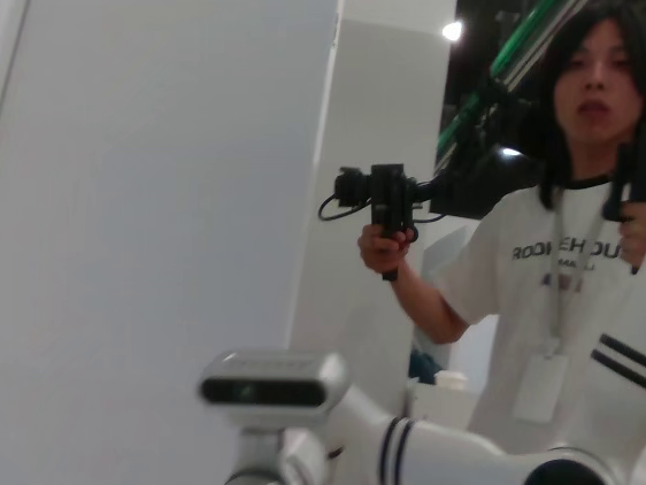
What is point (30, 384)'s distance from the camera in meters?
0.788

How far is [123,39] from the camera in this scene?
87.3cm

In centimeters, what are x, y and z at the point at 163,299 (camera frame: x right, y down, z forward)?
(-18.6, 6.6, 81.7)

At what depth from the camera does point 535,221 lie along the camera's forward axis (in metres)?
1.168

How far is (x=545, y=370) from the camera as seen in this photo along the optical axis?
1.049 meters

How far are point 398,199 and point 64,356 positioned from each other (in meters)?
0.552

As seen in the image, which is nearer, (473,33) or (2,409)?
(2,409)

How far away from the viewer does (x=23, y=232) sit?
81.8cm

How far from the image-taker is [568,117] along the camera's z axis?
43.76 inches

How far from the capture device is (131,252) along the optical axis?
0.824 meters

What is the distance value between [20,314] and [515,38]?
4367 millimetres

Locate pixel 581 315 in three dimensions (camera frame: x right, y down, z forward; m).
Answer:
(0.377, 0.107, 1.038)

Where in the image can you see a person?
[582,245]

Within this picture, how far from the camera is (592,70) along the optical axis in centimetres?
107.3

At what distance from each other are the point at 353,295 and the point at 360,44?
743mm

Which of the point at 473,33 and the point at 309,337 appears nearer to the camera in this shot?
the point at 309,337

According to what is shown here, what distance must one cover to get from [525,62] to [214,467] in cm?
434.5

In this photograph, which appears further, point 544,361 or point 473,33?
point 473,33
